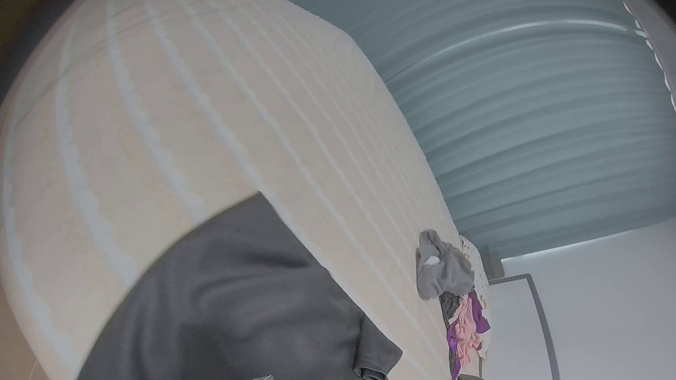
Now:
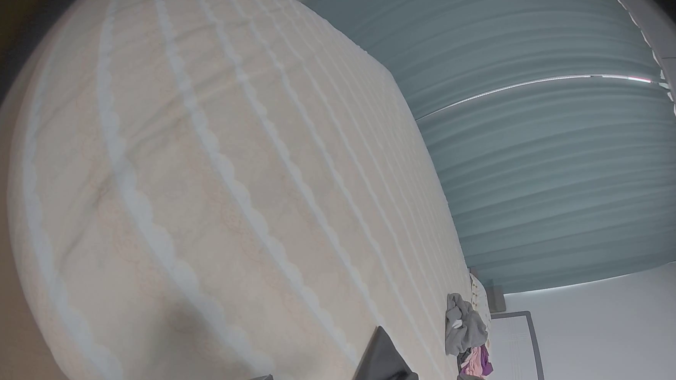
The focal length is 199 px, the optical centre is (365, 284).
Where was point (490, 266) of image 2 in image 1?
[484, 229]
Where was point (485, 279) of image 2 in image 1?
[479, 244]
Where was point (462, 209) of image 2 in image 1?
[446, 168]
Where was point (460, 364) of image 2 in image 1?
[447, 319]
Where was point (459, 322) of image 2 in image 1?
[435, 259]
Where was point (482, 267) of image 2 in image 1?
[476, 232]
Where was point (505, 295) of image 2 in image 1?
[503, 260]
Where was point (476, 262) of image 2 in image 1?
[468, 226]
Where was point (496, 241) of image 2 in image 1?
[487, 201]
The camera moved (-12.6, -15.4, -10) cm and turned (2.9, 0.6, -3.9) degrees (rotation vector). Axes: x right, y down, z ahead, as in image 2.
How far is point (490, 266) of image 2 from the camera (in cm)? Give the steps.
Match in image 1: (484, 229)
Lens distortion: too large to triangulate
Depth ≈ 161.9 cm
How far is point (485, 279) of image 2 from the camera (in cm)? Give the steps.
Match in image 1: (479, 244)
Lens distortion: too large to triangulate
Depth ≈ 172.7 cm
